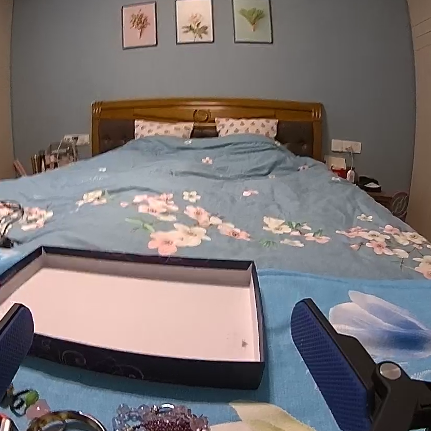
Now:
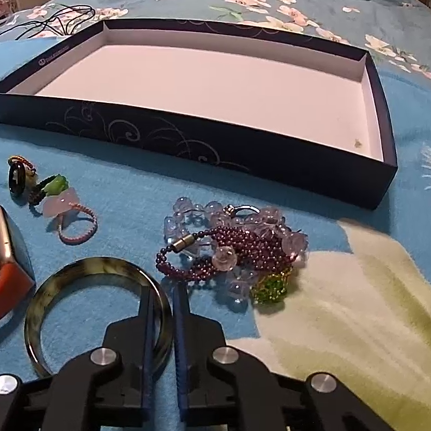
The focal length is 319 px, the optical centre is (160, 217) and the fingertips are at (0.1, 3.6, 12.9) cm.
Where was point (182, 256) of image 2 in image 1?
out of view
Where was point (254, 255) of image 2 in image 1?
out of view
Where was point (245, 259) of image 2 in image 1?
out of view
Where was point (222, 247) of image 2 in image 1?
out of view
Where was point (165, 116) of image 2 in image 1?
[104, 350]
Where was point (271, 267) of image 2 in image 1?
out of view
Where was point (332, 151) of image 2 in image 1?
[221, 363]
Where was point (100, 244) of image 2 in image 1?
out of view
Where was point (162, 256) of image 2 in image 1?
out of view
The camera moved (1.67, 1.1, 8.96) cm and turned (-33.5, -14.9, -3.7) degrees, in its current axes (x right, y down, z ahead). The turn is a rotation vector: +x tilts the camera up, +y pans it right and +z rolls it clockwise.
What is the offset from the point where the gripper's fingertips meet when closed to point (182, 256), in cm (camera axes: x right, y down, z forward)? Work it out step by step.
Match in image 1: out of view, so can't triangulate
Depth ≈ 14.3 cm
Right of the camera = (x - centre x) * depth / focal length = (182 - 160) * 14.3 / 319 = 1.0 cm
Down from the camera = (y - centre y) * depth / focal length = (256 - 217) * 14.3 / 319 = 1.7 cm
Offset = (right, down, depth) - fingertips = (1.0, 1.7, 14.3) - (0.1, 3.6, 12.9) = (0.9, -1.9, 1.4) cm
Between the fingers? no
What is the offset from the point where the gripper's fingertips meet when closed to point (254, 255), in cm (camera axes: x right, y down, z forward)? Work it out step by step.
Match in image 1: out of view, so can't triangulate
Depth ≈ 12.6 cm
Right of the camera = (x - centre x) * depth / focal length = (254 - 160) * 12.6 / 319 = 3.7 cm
Down from the camera = (y - centre y) * depth / focal length = (255 - 217) * 12.6 / 319 = 1.5 cm
Offset = (right, down, depth) - fingertips = (3.7, 1.5, 12.6) - (0.1, 3.6, 12.9) = (3.6, -2.1, -0.3) cm
Between the fingers? no
